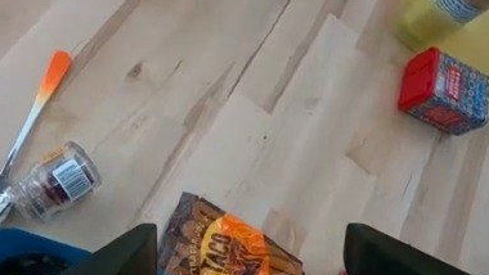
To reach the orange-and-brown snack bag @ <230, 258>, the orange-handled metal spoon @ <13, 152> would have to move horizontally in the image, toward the right.
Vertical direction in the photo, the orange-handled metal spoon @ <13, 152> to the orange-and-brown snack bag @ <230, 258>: down.
